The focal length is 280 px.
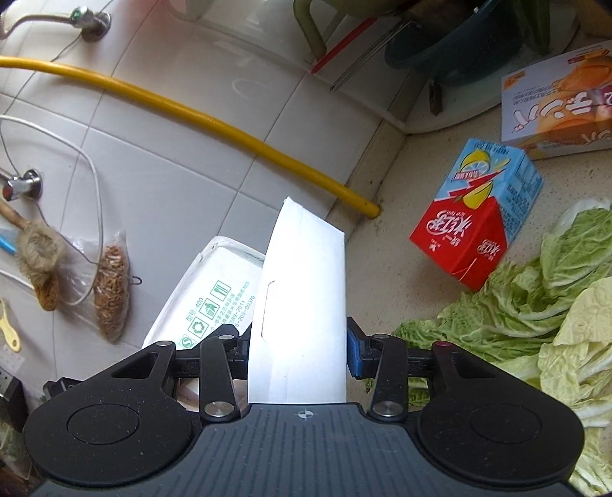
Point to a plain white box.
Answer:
[301,306]

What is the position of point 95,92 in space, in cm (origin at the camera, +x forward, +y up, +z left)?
(25.7, 22.5, 28.8)

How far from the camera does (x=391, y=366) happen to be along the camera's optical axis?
0.07 meters

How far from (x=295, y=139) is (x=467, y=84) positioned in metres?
0.23

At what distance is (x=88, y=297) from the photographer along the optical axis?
13.37 inches

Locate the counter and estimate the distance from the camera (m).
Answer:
(402, 267), 0.280 m

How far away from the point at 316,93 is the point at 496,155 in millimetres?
255

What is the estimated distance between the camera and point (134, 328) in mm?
408

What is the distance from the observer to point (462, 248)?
17.2 centimetres

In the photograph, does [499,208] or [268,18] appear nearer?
[499,208]

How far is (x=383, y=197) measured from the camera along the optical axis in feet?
1.20

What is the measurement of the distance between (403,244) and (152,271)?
0.35 metres

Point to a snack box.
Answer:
[558,103]

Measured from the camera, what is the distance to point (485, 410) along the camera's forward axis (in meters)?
0.05

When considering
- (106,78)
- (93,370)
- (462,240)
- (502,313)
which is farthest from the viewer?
(93,370)

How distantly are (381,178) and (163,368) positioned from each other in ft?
1.22

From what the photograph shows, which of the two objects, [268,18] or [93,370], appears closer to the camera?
[268,18]

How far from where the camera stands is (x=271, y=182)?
0.37 metres

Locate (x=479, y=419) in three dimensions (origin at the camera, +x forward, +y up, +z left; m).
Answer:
(0.047, -0.036, -0.038)

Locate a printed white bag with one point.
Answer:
[202, 301]

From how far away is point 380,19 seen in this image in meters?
0.25
